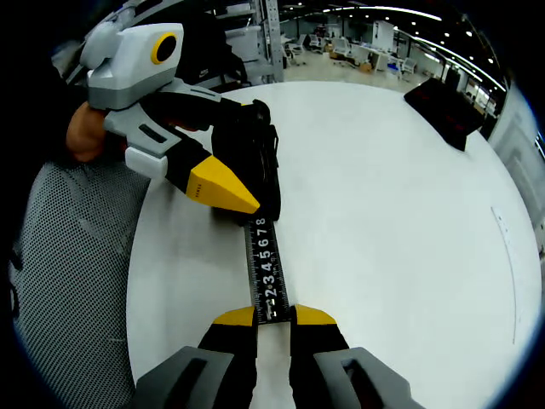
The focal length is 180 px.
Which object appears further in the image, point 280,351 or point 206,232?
point 206,232

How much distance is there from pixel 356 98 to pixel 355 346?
1.371 ft

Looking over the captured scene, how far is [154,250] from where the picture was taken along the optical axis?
0.524ft

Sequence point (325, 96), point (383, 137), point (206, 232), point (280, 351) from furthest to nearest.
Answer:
point (325, 96)
point (383, 137)
point (206, 232)
point (280, 351)

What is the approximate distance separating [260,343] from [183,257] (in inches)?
4.09

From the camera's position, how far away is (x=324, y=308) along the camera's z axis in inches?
4.85

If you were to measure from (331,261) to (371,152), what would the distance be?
0.527 ft

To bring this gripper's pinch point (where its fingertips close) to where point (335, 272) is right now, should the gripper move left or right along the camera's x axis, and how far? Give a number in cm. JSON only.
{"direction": "right", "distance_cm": 4.6}

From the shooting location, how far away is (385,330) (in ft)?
0.349

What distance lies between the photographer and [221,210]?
0.179 meters

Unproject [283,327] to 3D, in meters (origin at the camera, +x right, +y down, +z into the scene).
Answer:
(0.007, 0.084, 0.119)

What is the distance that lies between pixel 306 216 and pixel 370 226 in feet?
0.205

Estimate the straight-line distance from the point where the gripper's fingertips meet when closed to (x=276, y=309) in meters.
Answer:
0.022

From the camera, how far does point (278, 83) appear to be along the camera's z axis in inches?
14.31

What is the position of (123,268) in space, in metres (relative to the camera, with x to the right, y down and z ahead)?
(-0.188, 0.065, 0.159)

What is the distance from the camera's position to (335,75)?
7.124ft

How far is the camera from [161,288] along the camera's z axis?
0.138 meters

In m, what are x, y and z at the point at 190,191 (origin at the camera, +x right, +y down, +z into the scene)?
(-0.057, -0.017, 0.113)

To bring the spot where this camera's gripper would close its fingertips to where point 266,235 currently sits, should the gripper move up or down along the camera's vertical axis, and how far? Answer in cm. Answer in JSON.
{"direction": "up", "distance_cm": 4.8}

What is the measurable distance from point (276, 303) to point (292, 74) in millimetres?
3155

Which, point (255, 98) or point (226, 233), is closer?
point (226, 233)

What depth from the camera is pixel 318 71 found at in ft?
7.545

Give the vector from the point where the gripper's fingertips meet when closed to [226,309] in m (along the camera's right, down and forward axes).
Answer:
(-0.043, 0.013, 0.003)

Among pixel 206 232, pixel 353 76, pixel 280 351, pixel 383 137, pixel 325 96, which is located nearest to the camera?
pixel 280 351

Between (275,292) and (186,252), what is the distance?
98mm

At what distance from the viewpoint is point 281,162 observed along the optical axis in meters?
0.204

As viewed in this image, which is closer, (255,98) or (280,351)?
(280,351)
